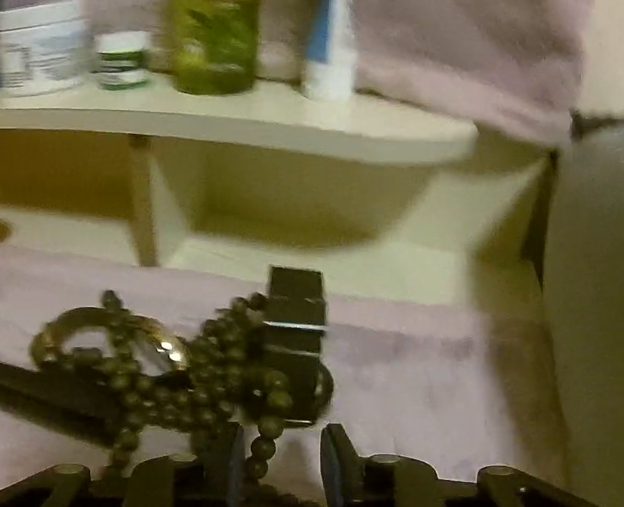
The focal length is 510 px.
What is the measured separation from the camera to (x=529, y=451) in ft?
0.65

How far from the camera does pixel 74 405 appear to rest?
0.594ft

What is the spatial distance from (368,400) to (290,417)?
0.05m

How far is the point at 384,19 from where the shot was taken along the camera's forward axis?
0.905ft

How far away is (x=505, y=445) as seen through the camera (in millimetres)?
202

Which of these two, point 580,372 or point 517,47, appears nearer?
point 580,372

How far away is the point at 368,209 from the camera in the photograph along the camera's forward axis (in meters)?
0.35

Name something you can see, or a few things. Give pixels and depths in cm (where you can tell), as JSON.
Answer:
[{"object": "black box", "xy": [295, 331], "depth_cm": 18.7}, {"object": "black bar", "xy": [27, 391], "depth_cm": 18.4}, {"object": "ring-like bracelet", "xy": [76, 328]}, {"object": "dark beaded necklace", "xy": [173, 387]}]

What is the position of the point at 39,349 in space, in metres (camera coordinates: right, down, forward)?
(-0.124, 0.042, 0.210)

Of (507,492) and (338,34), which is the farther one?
(338,34)

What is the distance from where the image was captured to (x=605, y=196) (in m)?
0.22

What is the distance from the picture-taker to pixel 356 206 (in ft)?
1.16

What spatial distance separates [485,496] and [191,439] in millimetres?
134

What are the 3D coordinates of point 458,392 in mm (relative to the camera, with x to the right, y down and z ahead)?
(69, 63, 228)

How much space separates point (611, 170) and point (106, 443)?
258 mm

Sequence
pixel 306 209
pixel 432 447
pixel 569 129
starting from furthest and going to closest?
pixel 306 209 > pixel 569 129 > pixel 432 447

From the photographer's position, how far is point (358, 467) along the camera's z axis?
94 millimetres

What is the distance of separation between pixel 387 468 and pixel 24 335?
216 millimetres
